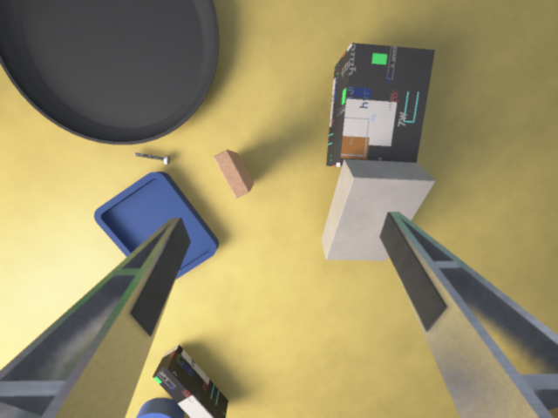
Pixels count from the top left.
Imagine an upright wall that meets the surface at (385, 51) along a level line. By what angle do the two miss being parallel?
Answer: around 90 degrees
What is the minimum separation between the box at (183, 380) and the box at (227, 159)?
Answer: around 21.2 cm
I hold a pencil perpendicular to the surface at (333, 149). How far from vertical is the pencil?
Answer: around 90 degrees
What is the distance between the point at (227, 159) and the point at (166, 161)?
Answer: around 9.6 cm
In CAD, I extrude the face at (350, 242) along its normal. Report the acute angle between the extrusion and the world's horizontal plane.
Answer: around 61 degrees
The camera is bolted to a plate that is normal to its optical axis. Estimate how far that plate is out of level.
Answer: around 12 degrees
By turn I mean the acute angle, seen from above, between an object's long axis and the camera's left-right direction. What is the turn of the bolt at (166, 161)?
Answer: around 10 degrees
